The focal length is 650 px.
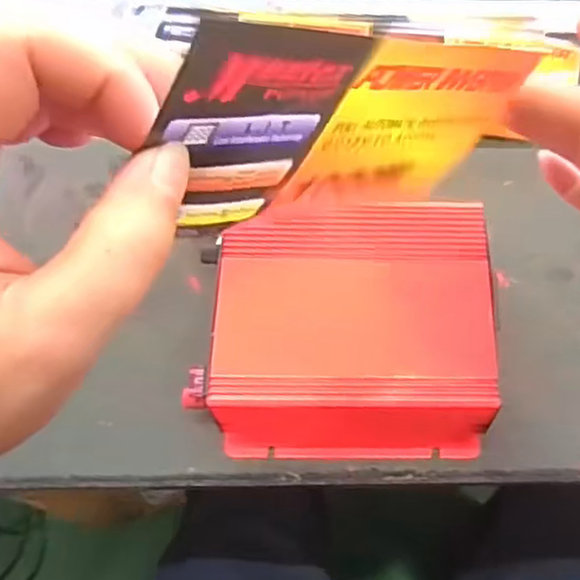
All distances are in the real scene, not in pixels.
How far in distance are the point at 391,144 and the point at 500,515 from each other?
0.631 meters

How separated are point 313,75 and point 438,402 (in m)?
0.248

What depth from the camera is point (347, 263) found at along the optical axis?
16.79 inches

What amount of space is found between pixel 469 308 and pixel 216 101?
0.275 m

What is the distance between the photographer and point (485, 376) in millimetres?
372

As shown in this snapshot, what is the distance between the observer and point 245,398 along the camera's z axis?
38.6 centimetres

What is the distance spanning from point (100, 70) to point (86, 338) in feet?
0.189

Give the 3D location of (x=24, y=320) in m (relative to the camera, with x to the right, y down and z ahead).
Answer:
(-0.056, 0.008, 0.148)

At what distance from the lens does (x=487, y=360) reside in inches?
14.82

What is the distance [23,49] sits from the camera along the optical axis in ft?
0.447

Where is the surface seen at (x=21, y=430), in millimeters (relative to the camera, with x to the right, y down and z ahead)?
(-62, 34, 160)

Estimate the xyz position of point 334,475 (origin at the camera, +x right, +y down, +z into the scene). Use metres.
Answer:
(0.031, 0.123, 0.416)

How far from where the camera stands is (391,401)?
1.256ft

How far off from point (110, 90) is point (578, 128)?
0.198 meters

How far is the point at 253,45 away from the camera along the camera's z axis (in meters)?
0.152

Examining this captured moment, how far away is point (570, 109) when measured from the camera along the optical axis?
26.2 centimetres

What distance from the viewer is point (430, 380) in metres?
0.384
